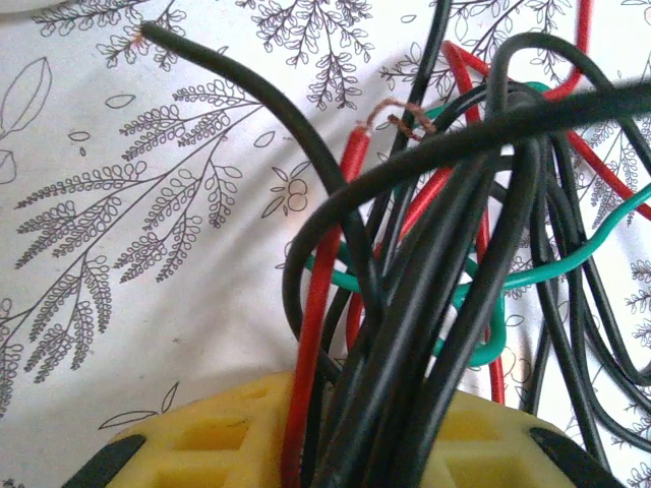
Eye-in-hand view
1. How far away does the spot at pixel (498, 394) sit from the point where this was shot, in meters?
0.104 meters
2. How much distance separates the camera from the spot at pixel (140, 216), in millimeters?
95 millimeters
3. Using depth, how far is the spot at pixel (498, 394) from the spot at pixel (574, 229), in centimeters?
5.1 centimeters
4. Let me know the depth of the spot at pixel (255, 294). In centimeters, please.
9.8 centimeters
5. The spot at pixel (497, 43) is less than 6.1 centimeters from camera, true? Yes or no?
no
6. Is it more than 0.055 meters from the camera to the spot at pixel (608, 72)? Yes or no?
yes
